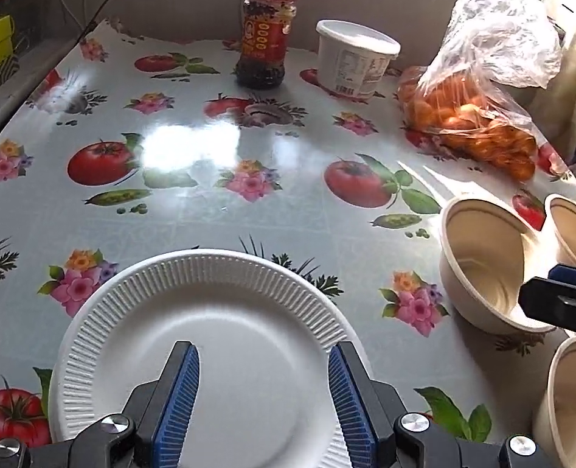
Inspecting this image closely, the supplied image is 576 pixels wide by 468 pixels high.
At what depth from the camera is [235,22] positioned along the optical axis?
614mm

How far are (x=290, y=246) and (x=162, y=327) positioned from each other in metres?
0.121

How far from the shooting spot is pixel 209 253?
22.9cm

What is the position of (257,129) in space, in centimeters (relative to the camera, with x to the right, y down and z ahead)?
(-3.2, -11.4, 39.4)

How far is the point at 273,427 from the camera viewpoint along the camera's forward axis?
19.1cm

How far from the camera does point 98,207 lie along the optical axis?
0.923 ft

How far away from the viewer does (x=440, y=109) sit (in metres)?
0.449

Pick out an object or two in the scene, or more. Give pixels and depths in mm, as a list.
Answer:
- white ribbed paper plate (215, 397): 193 mm
- bench (202, 190): 314 mm

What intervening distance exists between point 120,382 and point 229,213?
0.165 meters

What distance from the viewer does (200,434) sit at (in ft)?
0.572

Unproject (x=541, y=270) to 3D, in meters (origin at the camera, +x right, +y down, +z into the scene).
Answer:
(0.223, 0.028, 0.272)

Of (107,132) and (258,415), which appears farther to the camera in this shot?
(107,132)

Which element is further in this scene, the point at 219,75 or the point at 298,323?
the point at 219,75

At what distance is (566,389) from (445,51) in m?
0.407

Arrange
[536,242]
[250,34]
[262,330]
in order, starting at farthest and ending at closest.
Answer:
1. [250,34]
2. [536,242]
3. [262,330]

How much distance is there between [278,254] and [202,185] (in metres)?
0.096

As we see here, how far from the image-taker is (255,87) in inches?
18.34

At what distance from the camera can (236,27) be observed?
621 mm
